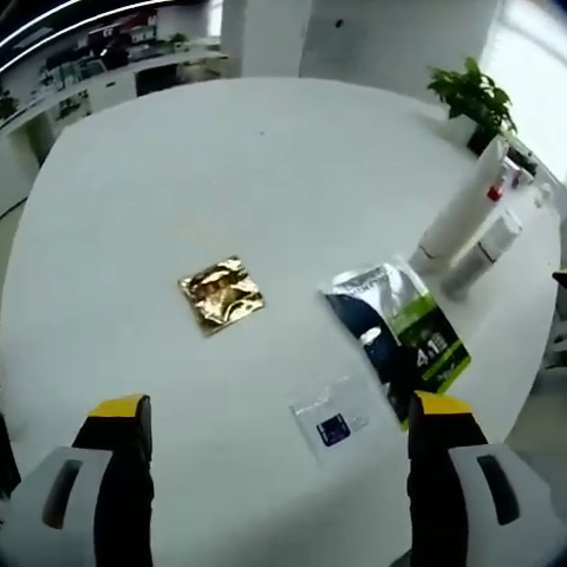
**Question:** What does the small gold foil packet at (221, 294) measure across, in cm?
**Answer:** 5.9 cm.

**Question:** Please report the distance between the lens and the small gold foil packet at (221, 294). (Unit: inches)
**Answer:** 8.8 in.

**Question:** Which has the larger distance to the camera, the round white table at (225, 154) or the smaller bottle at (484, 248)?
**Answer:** The round white table.

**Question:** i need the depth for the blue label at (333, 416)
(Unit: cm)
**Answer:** 17.8 cm.

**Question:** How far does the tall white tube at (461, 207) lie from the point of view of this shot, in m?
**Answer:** 0.172 m.

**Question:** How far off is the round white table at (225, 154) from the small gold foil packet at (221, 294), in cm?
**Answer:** 25.3 cm.

